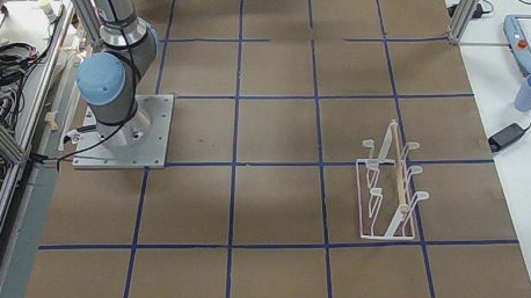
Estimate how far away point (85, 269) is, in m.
1.034
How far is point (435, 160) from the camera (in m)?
1.183
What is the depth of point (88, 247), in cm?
106.0
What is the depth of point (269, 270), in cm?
103.5
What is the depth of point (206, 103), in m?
1.291
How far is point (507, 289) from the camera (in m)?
1.004
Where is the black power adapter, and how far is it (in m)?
(499, 139), 1.285 m
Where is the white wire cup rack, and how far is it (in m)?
(386, 200), 1.118 m
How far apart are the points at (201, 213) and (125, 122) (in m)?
0.310
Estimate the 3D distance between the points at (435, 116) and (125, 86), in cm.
86.5
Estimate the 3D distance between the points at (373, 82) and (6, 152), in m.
1.622
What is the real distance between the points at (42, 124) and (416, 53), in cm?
180.6
